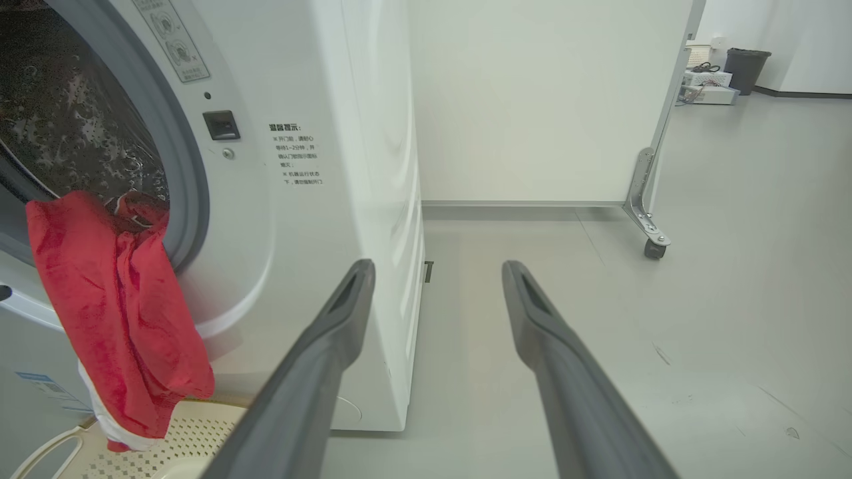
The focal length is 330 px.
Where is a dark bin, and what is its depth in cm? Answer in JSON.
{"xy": [743, 65], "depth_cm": 281.6}
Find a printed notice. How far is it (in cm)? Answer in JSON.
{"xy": [297, 150], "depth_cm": 23.3}
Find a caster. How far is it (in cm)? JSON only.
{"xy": [655, 250], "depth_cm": 84.0}
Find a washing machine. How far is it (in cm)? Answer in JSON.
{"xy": [223, 105], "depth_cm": 23.1}
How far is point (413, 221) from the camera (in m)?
0.627
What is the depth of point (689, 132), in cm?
179.4
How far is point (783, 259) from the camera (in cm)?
82.0
